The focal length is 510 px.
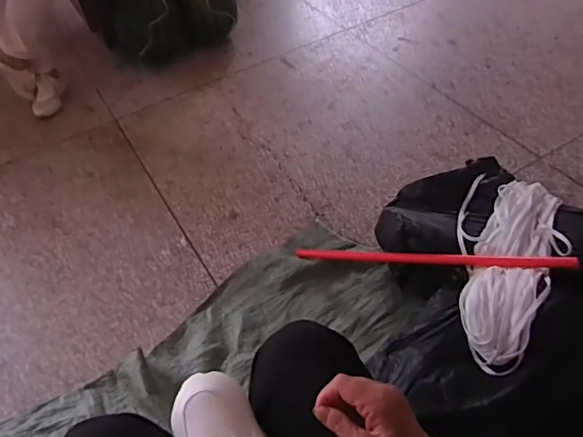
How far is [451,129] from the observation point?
1576 mm

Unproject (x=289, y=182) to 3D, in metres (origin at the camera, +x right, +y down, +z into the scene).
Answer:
(-0.006, -0.103, 1.461)

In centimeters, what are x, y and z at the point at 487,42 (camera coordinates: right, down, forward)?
(76.2, -68.4, 194.6)

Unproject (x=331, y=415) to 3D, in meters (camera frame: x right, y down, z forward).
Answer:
(0.039, 0.191, 0.496)

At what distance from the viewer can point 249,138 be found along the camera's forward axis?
1605 mm

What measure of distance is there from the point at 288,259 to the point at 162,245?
1.127ft

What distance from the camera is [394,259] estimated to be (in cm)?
112.1

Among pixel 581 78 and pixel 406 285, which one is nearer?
pixel 406 285

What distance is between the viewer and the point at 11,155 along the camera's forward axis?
64.79 inches

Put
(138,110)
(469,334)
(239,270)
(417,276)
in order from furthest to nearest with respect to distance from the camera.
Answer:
1. (138,110)
2. (239,270)
3. (417,276)
4. (469,334)

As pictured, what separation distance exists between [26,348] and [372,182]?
3.124 ft

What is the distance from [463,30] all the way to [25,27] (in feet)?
5.189

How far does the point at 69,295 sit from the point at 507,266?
99.1cm

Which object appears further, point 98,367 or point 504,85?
point 504,85

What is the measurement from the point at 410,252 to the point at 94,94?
4.319ft

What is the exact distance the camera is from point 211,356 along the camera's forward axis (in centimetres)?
109.8

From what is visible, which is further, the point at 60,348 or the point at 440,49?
the point at 440,49

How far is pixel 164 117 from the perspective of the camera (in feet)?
5.659

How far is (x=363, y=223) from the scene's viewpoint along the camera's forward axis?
133.5cm

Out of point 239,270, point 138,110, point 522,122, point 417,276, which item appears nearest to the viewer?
point 417,276

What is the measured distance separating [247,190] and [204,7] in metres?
0.875

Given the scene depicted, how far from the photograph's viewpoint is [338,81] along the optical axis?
1.821 m

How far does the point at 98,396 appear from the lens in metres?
1.056
